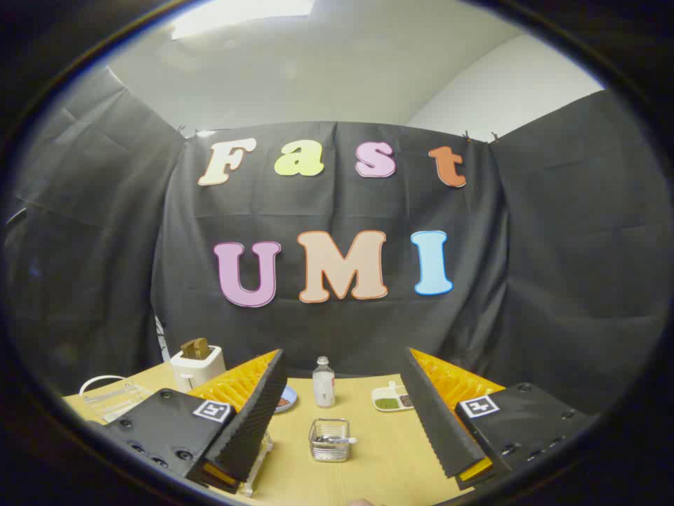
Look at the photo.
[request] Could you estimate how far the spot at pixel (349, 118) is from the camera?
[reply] roughly 2500 mm
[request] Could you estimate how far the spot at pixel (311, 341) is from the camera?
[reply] roughly 856 mm
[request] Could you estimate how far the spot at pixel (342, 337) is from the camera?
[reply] roughly 859 mm
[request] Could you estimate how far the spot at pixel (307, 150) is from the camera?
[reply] roughly 1051 mm
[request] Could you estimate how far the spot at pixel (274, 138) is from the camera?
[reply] roughly 1065 mm
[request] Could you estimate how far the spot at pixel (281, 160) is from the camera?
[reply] roughly 1033 mm
